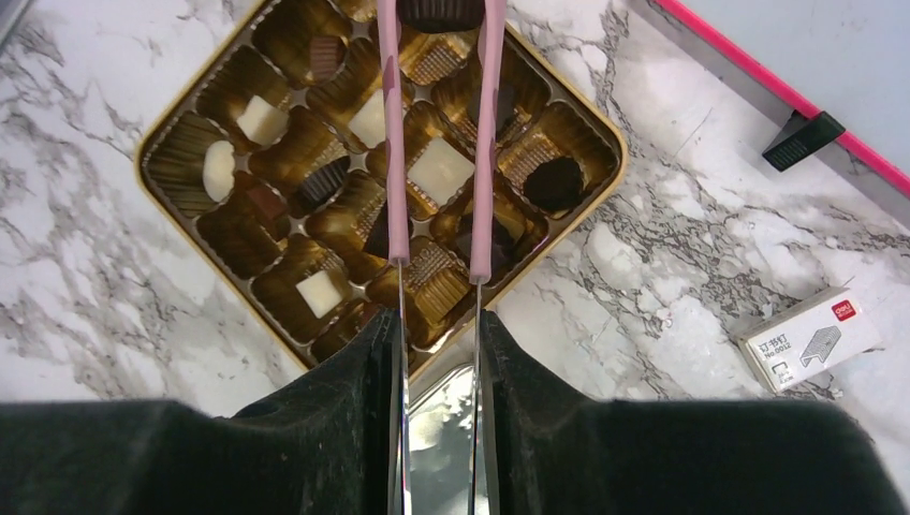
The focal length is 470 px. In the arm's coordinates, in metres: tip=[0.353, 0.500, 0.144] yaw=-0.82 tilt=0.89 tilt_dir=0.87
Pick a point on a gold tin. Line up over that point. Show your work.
Gold tin: pixel (557, 128)
Going straight down, the gripper lands at: (470, 300)
Gap right in the picture ≈ 0.041 m
Gap up in the picture ≈ 0.082 m
Picture right, in the arm's axes = (cos(yaw), sin(yaw)) = (cos(-0.82), sin(-0.82)) = (0.682, -0.731)
Picture up, in the arm's axes = (-sin(yaw), cos(yaw)) = (0.731, 0.682)
Move = gap right * picture right + gap up * picture up = 0.041 * (0.682, -0.731) + 0.082 * (0.731, 0.682) = (0.088, 0.026) m
Goal = tip + move = (0.353, 0.500) + (0.088, 0.026) = (0.441, 0.526) m
Length of the move = sqrt(0.088^2 + 0.026^2) = 0.092 m
Lined up to begin with (within 0.02 m)? 0.092 >= 0.02, so no
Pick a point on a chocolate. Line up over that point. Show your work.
Chocolate: pixel (554, 182)
Going straight down, the gripper lands at: (470, 300)
Gap right in the picture ≈ 0.040 m
Gap up in the picture ≈ 0.056 m
Picture right, in the arm's axes = (cos(yaw), sin(yaw)) = (cos(-0.82), sin(-0.82)) = (0.682, -0.731)
Picture up, in the arm's axes = (-sin(yaw), cos(yaw)) = (0.731, 0.682)
Move = gap right * picture right + gap up * picture up = 0.040 * (0.682, -0.731) + 0.056 * (0.731, 0.682) = (0.068, 0.009) m
Goal = tip + move = (0.353, 0.500) + (0.068, 0.009) = (0.421, 0.509) m
Length of the move = sqrt(0.068^2 + 0.009^2) = 0.069 m
Lined up to begin with (within 0.02 m)? 0.069 >= 0.02, so no
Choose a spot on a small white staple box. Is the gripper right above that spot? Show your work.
Small white staple box: pixel (823, 332)
Going straight down, the gripper lands at: (470, 300)
Gap right in the picture ≈ 0.171 m
Gap up in the picture ≈ -0.017 m
Picture right, in the arm's axes = (cos(yaw), sin(yaw)) = (cos(-0.82), sin(-0.82)) = (0.682, -0.731)
Picture up, in the arm's axes = (-sin(yaw), cos(yaw)) = (0.731, 0.682)
Move = gap right * picture right + gap up * picture up = 0.171 * (0.682, -0.731) + (-0.017) * (0.731, 0.682) = (0.104, -0.137) m
Goal = tip + move = (0.353, 0.500) + (0.104, -0.137) = (0.457, 0.363) m
Length of the move = sqrt(0.104^2 + (-0.137)^2) = 0.172 m
Lined up (within 0.02 m)? 0.172 >= 0.02, so no
